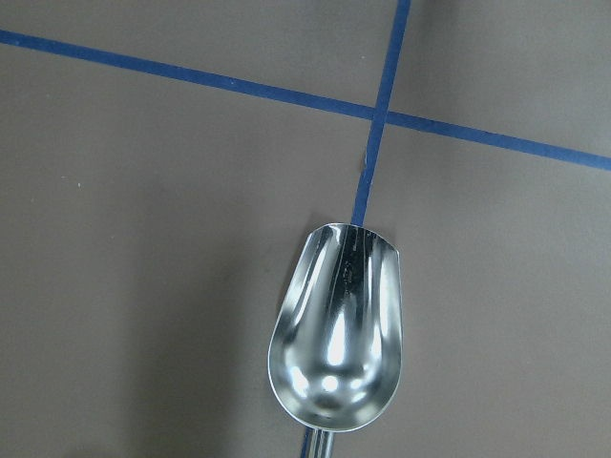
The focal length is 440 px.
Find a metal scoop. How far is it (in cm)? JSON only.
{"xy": [337, 335], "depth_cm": 33.0}
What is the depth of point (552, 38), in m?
0.35
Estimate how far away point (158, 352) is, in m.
0.35
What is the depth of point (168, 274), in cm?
35.0
